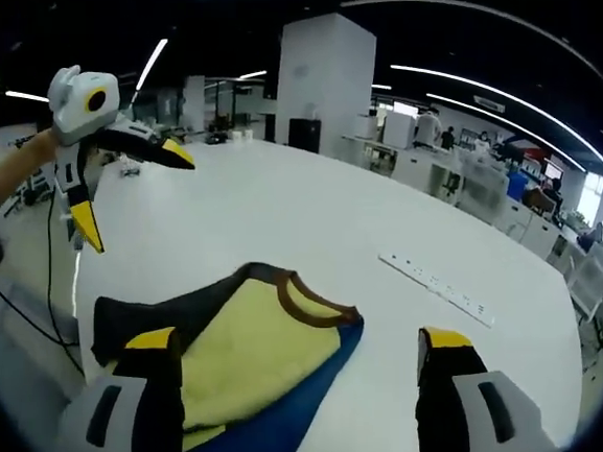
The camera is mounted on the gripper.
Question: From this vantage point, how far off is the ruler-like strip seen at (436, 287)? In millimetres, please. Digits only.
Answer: 368

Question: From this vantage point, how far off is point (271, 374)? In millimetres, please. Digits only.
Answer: 200

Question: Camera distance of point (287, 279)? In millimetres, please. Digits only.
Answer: 358

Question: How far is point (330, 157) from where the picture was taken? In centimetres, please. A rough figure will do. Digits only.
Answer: 294

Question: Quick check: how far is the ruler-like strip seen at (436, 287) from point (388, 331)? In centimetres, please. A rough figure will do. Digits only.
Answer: 17

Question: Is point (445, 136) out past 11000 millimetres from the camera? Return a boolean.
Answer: false

